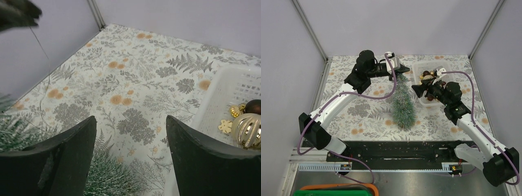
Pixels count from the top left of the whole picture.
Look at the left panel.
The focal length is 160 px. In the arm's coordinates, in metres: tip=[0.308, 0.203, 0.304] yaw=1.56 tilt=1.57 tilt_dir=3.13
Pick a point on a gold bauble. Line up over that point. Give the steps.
Gold bauble: at (246, 130)
Spot straight below the gripper: (161, 186)
Error right in the image ≈ 0.189 m
Error up in the image ≈ 0.076 m
Image right, in the arm's axes = (cos(yaw), sin(yaw)) = (cos(1.56), sin(1.56)) = (0.011, 1.000)
Image up, in the arm's axes = (-sin(yaw), cos(yaw)) = (-1.000, 0.011)
Move = error right × image right + error up × image up = 0.189 × (0.011, 1.000) + 0.076 × (-1.000, 0.011) = (-0.074, 0.190) m
Goal = tip + move = (0.308, 0.203) + (-0.074, 0.190) = (0.234, 0.393) m
Length of the move = √((-0.074)² + 0.190²) = 0.204 m
Already lined up (within 0.02 m)? 0.204 ≥ 0.02, so no
